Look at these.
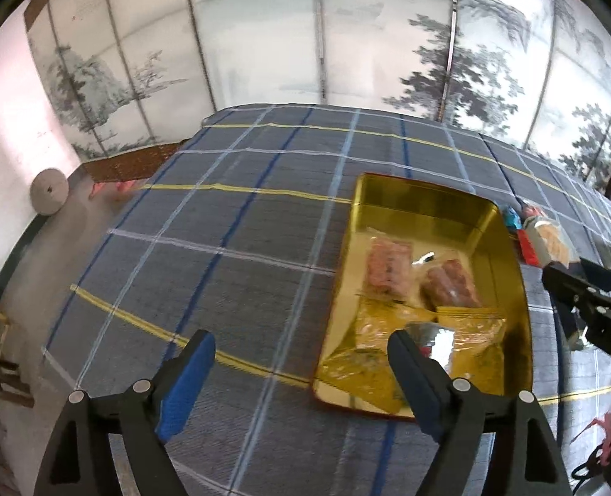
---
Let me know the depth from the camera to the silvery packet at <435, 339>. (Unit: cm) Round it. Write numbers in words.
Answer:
Sixteen centimetres
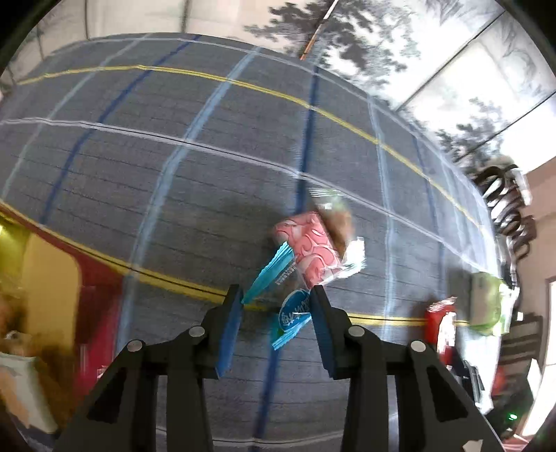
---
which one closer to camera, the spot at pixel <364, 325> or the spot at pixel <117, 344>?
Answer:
The spot at pixel <117, 344>
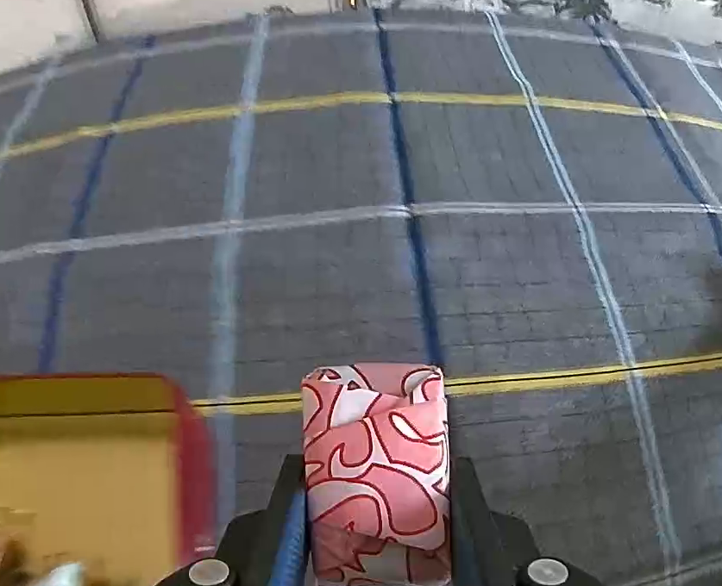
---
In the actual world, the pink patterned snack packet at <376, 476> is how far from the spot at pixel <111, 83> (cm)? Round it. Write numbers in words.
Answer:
Forty-two centimetres
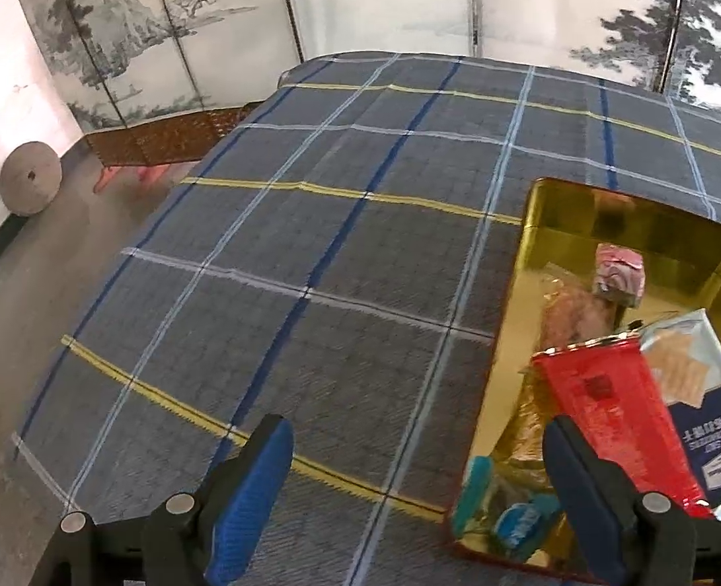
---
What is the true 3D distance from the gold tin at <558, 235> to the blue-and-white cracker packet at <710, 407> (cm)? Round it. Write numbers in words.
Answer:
Seventeen centimetres
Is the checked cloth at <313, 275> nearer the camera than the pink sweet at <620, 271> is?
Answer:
Nope
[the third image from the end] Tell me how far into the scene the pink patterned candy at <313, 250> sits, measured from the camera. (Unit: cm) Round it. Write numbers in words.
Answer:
Thirteen centimetres
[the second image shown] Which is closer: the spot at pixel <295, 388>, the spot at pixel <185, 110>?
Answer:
The spot at pixel <295, 388>
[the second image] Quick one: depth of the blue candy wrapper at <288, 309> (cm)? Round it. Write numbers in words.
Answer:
Twelve centimetres
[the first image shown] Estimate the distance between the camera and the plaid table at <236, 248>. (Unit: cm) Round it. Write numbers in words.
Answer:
Twenty-eight centimetres
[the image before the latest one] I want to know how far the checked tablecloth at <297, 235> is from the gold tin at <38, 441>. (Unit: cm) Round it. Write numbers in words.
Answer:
Eighteen centimetres
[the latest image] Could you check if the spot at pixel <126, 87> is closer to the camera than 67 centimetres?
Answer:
Nope
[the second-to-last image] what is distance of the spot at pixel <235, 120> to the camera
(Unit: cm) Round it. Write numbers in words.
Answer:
Thirty-five centimetres
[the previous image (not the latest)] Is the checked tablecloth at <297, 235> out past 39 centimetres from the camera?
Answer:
Nope
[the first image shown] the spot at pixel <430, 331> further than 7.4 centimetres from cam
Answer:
Yep
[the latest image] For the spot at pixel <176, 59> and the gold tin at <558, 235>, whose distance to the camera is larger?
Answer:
The spot at pixel <176, 59>
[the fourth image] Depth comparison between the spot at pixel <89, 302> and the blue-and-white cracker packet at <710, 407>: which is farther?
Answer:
The spot at pixel <89, 302>
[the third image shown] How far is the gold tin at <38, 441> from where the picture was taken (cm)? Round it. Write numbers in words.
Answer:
Twenty-three centimetres
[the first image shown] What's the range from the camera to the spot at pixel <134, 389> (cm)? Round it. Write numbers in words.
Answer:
Six centimetres
